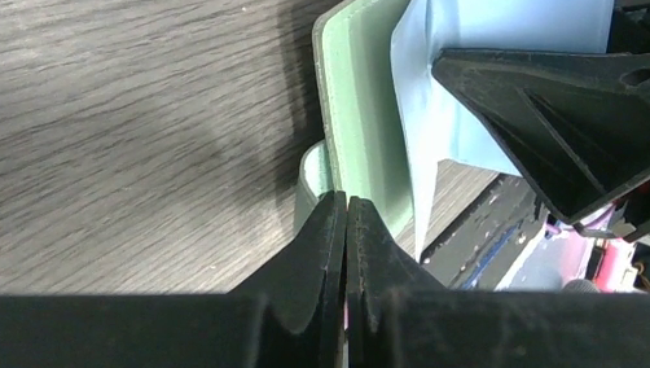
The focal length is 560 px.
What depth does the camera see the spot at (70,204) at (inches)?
4.9 inches

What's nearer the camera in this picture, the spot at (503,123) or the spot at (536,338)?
The spot at (536,338)

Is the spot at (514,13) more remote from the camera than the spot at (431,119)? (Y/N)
N

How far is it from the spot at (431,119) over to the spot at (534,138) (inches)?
1.6 inches

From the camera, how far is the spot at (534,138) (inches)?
8.0 inches

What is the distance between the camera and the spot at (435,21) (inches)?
7.9 inches

